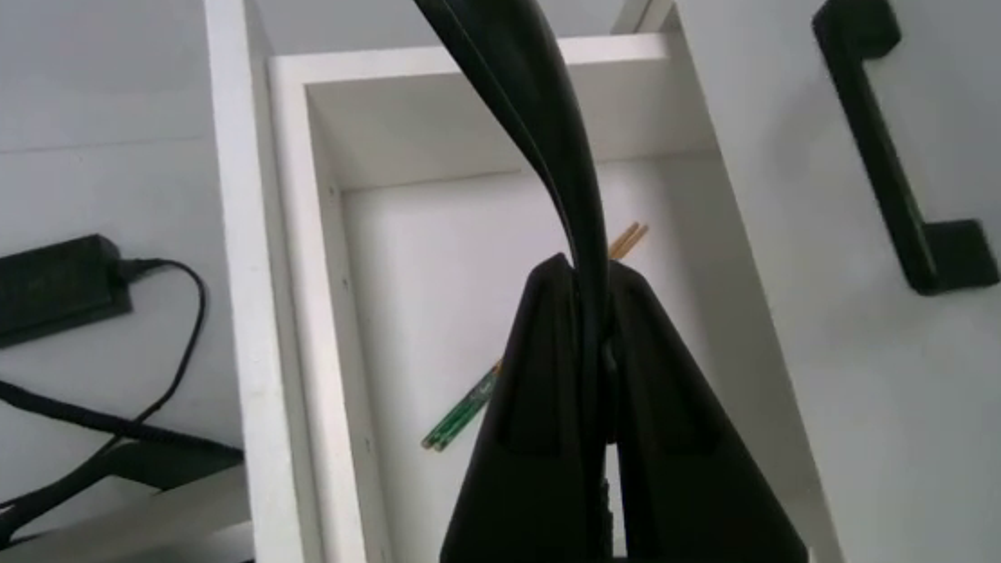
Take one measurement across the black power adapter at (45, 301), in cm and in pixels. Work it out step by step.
True size: about 10.5 cm
Endpoints: (32, 249), (54, 333)
Size in pixels = sqrt((54 - 32)^2 + (333 - 249)^2) = 87 px
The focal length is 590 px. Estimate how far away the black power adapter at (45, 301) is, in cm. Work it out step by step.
Depth = focal length * true size / size in pixels = 590 * 10.5 / 87 = 71.2 cm
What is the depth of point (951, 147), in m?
0.18
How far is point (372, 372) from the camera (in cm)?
41.3
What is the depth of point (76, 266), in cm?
70.8
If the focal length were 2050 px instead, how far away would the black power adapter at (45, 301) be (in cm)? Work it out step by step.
Depth = focal length * true size / size in pixels = 2050 * 10.5 / 87 = 247.4 cm
